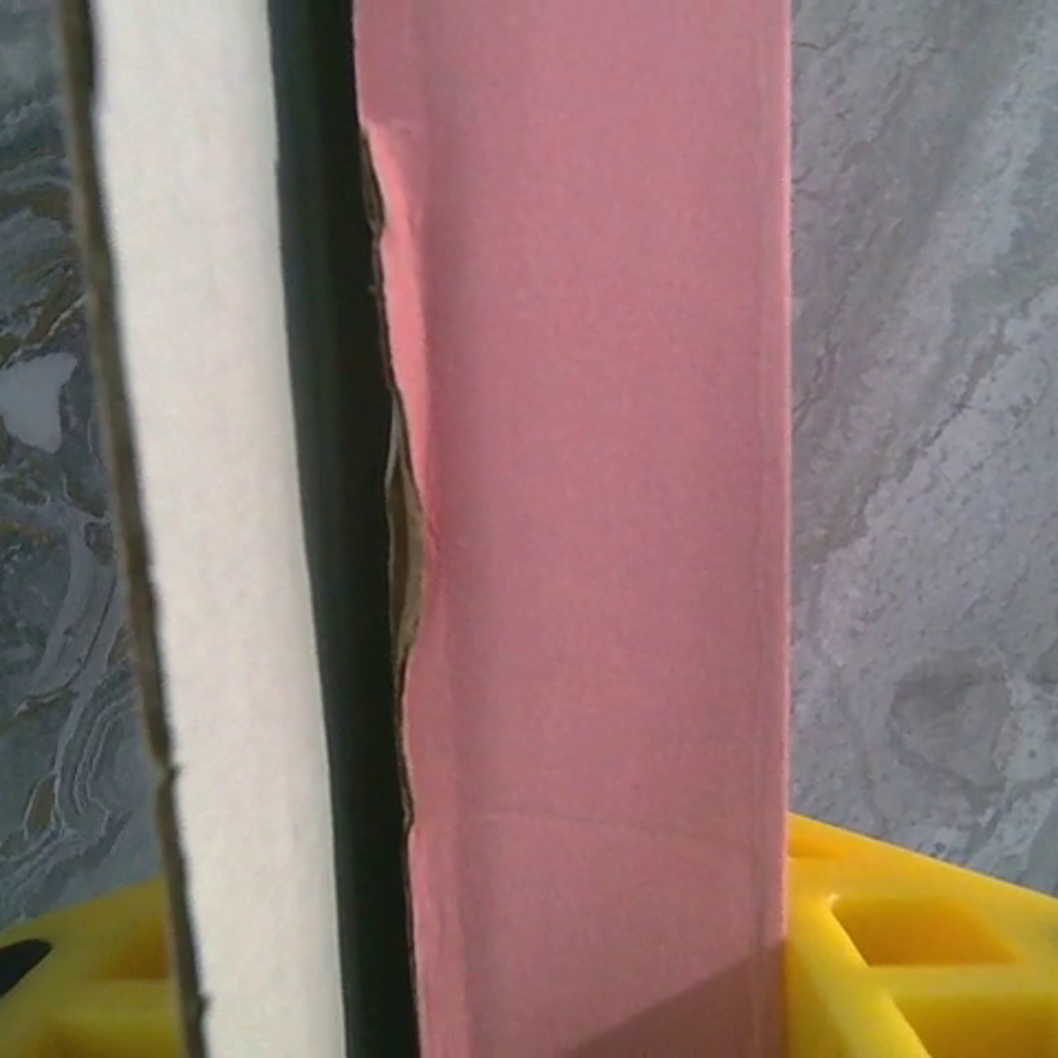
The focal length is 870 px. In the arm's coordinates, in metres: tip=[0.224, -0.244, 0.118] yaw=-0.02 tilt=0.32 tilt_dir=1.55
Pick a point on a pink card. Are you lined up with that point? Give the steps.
Pink card: at (583, 166)
Spot straight below the gripper: (554, 855)
Gap right in the image ≈ 0.002 m
Gap up in the image ≈ 0.062 m
Image right, in the arm's axes = (cos(yaw), sin(yaw)) = (cos(-0.02), sin(-0.02)) = (1.000, -0.020)
Image up, in the arm's axes = (-sin(yaw), cos(yaw)) = (0.020, 1.000)
Move = gap right · image right + gap up · image up = 0.002 · (1.000, -0.020) + 0.062 · (0.020, 1.000) = (0.003, 0.062) m
New position = tip + move = (0.224, -0.244) + (0.003, 0.062) = (0.227, -0.182) m
Distance to move = √(0.003² + 0.062²) = 0.062 m
Lined up (within 0.02 m)? 0.062 ≥ 0.02, so no
